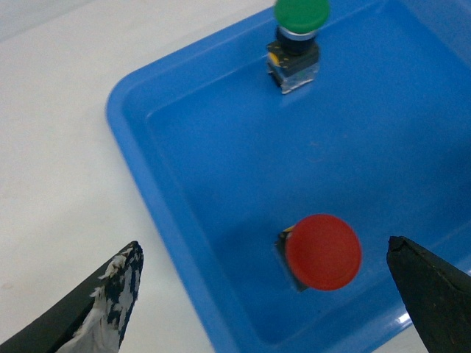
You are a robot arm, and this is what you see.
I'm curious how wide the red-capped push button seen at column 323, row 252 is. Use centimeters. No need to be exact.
4 centimeters

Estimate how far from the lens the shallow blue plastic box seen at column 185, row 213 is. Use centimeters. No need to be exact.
23 centimeters

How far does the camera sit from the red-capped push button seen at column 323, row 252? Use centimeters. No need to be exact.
15 centimeters

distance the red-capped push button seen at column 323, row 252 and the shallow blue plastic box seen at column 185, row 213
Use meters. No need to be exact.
0.12 meters

